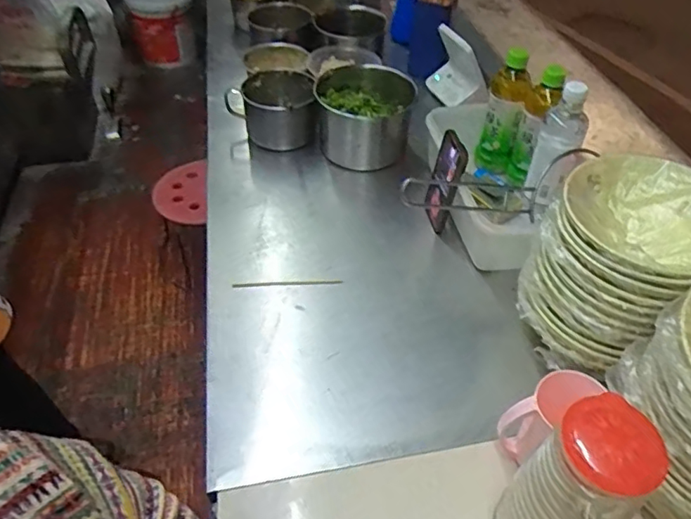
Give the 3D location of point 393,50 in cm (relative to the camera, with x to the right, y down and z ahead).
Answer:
(10.1, -44.0, 116.3)

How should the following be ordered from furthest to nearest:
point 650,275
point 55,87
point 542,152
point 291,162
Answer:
point 55,87
point 291,162
point 542,152
point 650,275

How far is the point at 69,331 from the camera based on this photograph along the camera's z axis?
1589mm

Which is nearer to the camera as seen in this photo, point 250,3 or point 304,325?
point 304,325

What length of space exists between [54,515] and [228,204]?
66.5cm

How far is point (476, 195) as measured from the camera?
2.637 ft

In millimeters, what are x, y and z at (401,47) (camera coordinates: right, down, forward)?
(119, -451, 1173)

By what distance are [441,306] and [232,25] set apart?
76.4cm

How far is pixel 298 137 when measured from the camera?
36.67 inches

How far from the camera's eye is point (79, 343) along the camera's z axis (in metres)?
1.56

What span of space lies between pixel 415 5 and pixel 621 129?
50.0cm

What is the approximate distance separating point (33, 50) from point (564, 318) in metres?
1.57

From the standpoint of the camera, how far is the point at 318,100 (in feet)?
2.89

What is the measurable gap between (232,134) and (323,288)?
37.5 centimetres

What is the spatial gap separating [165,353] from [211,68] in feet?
2.61

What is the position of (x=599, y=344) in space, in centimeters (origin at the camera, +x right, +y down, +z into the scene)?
(27.3, 9.2, 58.9)

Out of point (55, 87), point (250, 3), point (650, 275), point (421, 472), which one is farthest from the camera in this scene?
point (55, 87)

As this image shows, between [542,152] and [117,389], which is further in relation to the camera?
[117,389]

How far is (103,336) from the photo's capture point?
61.97 inches

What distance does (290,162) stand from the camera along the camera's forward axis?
93.4 cm

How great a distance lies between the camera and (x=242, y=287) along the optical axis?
0.76 meters

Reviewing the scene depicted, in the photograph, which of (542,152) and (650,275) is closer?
(650,275)

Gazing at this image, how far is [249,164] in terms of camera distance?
0.95 m
